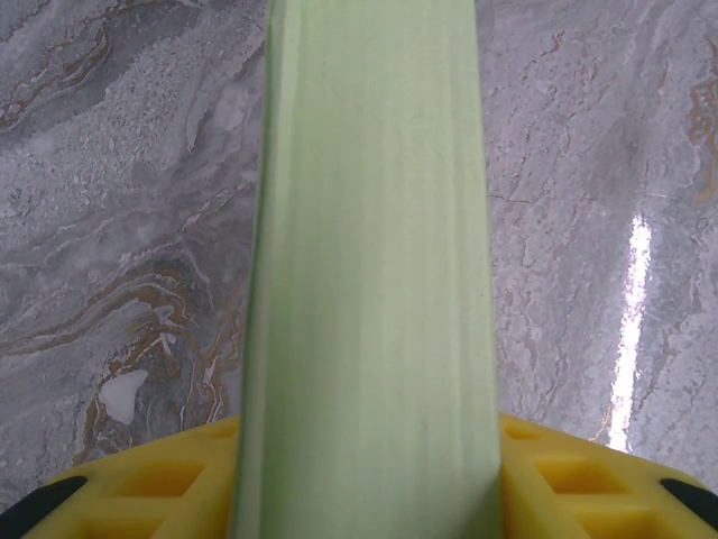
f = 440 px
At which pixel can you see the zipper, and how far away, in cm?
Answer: I don't see the zipper anywhere in the frame.
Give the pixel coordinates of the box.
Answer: 370,248
